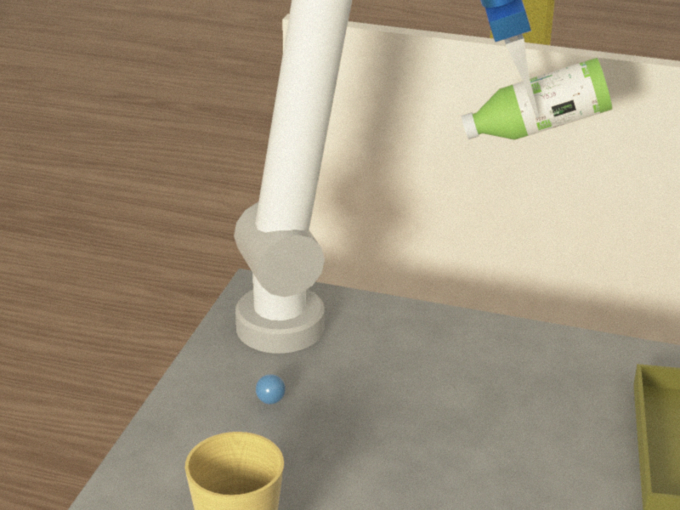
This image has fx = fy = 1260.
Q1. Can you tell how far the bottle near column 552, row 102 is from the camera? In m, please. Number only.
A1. 1.45

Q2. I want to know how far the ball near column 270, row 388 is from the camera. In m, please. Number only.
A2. 1.37

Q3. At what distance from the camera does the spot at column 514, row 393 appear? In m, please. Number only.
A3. 1.41

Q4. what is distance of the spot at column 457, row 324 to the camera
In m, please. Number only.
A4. 1.52

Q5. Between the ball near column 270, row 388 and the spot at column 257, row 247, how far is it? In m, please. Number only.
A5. 0.16

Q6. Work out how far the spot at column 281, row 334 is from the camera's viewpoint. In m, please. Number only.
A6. 1.45

